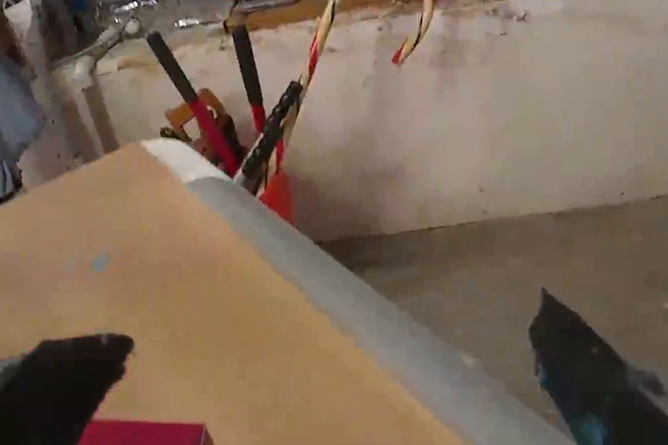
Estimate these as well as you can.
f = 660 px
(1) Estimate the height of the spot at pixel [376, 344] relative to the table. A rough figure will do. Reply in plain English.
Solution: Relative to the table, the height of the spot at pixel [376, 344] is 0 centimeters.
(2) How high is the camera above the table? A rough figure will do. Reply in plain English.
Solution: The camera is 24 centimeters above the table.
